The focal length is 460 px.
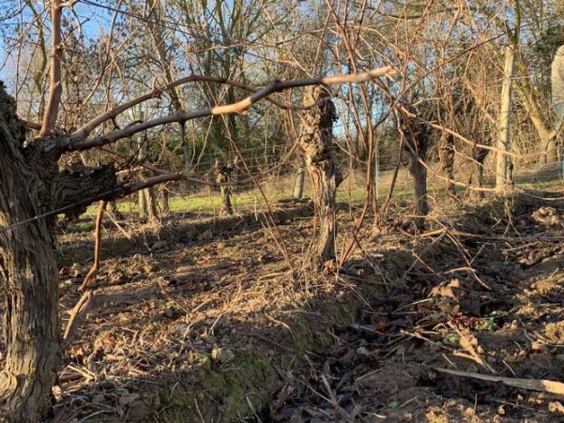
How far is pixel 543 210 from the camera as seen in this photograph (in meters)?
5.70

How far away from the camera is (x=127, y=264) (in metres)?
5.65

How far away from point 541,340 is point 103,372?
95.1 inches

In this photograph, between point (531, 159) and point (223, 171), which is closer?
point (223, 171)

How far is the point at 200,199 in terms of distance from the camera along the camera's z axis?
39.0 ft

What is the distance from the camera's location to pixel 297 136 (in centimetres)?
384

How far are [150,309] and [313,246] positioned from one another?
1.47 m

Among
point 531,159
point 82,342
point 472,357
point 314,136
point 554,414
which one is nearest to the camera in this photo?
point 554,414

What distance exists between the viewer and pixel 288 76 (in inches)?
187

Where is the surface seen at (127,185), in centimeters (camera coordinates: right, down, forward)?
(-67, -11, 203)

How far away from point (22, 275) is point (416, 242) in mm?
3701

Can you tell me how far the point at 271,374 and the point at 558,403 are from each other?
1.46 meters

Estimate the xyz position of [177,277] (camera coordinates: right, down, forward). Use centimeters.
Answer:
(-110, 69, 494)

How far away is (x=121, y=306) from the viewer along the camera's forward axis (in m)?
4.11

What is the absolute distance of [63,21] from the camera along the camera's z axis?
416 centimetres

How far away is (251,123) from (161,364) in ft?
30.8

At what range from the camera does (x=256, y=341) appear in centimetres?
279

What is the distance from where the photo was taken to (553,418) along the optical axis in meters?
2.04

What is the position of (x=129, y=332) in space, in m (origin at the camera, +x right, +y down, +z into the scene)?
(-1.12, 0.89, 3.44)

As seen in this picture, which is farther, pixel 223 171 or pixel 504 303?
pixel 504 303

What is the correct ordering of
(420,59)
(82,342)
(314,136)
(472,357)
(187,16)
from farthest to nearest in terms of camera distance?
(187,16) → (420,59) → (314,136) → (82,342) → (472,357)

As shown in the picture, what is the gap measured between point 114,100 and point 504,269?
163 inches

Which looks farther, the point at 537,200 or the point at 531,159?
the point at 531,159
